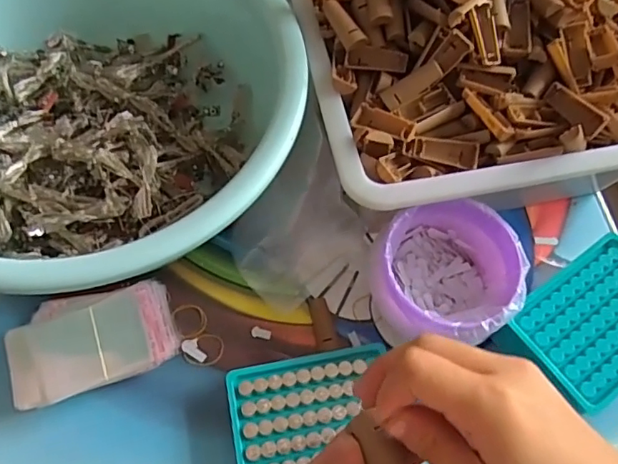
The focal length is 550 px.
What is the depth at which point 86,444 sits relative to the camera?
43.3 cm

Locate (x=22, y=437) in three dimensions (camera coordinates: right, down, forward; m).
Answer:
(-0.224, 0.161, 0.430)

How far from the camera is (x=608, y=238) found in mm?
463

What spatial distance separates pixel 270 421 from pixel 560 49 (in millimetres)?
366

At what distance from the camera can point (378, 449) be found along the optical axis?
0.819 feet

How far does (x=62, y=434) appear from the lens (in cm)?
43.2

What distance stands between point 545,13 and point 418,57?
10.4cm

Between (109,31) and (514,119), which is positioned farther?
(109,31)

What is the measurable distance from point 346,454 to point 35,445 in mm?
298

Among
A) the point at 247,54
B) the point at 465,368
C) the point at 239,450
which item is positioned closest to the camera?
the point at 465,368

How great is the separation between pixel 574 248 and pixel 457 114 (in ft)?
0.64

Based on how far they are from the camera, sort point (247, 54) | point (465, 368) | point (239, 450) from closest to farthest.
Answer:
point (465, 368), point (239, 450), point (247, 54)

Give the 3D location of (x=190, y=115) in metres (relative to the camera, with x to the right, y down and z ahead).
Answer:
(-0.117, -0.115, 0.542)

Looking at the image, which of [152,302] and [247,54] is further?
[247,54]

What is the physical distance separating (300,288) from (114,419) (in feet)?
0.61

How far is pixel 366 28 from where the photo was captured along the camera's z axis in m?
0.45

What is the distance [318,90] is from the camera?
446mm

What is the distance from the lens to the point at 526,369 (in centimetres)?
22.5

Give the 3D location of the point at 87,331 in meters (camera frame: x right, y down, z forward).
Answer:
(-0.179, 0.080, 0.444)

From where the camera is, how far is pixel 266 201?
1.637ft

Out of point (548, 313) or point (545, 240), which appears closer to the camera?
point (548, 313)

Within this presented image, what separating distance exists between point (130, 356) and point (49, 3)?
353mm

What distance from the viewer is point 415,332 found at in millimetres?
413
